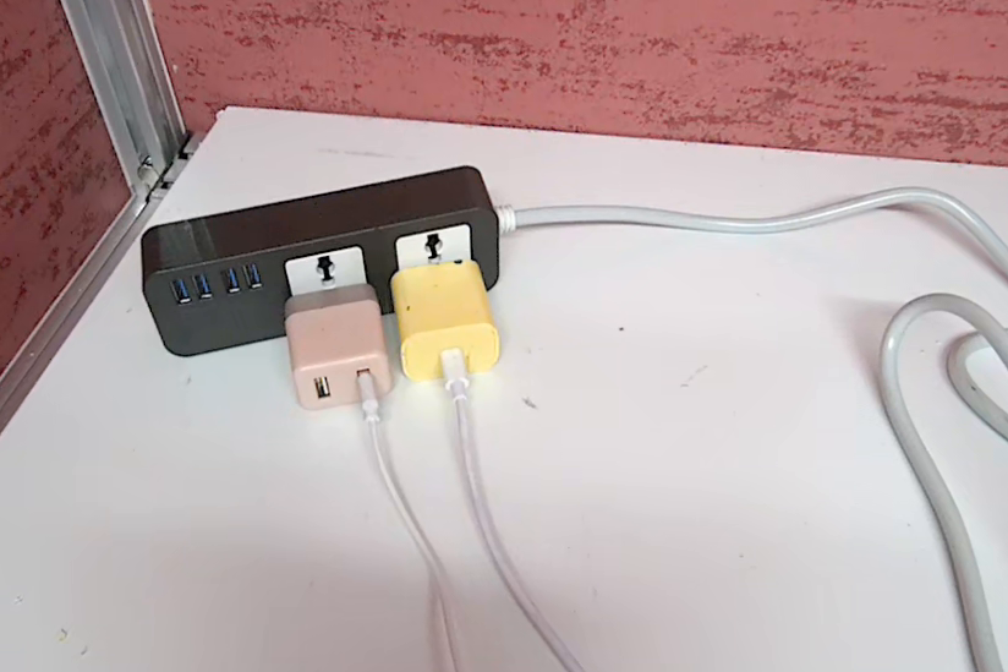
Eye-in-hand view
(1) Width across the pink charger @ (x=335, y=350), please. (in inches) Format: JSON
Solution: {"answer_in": 1.6}
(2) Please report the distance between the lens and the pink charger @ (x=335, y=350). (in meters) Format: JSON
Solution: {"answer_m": 0.341}
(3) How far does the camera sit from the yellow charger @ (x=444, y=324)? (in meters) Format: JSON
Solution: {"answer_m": 0.347}
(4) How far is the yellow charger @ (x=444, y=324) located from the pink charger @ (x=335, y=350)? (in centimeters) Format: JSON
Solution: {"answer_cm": 4.7}
